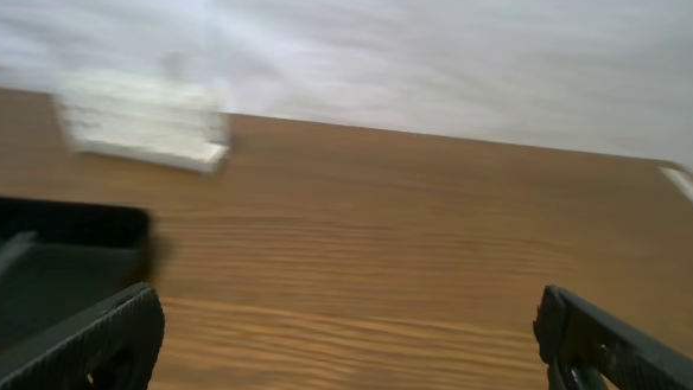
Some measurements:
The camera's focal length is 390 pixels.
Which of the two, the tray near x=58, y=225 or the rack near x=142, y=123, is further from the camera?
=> rack
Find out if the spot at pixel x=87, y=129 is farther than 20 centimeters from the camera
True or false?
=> True.
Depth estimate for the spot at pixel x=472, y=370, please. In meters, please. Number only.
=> 0.276
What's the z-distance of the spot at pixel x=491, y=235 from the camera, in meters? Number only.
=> 0.416
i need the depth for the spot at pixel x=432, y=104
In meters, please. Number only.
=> 0.608
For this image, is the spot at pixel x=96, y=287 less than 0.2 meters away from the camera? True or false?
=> False.
